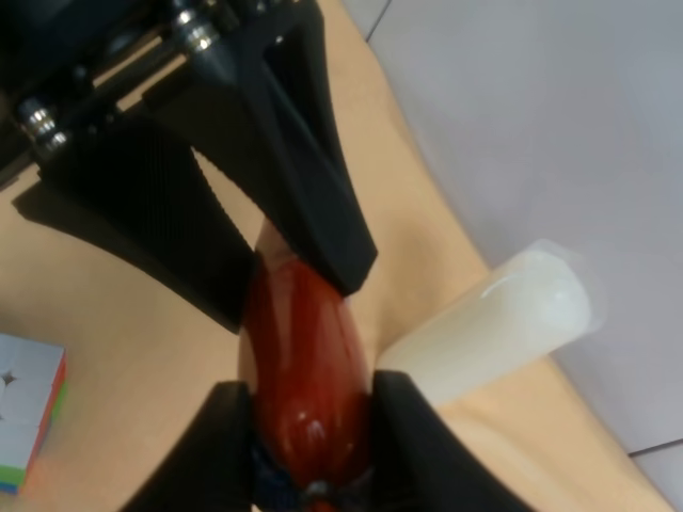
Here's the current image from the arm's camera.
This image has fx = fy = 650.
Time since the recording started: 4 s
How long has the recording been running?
The recording has been running for 4 seconds.
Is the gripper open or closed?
The gripper is closed around a shiny red object.
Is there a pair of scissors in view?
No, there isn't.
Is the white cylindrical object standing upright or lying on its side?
It looks like it is lying on its side.
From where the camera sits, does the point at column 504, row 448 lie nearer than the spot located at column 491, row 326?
No.
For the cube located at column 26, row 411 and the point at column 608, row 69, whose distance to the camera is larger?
The point at column 608, row 69.
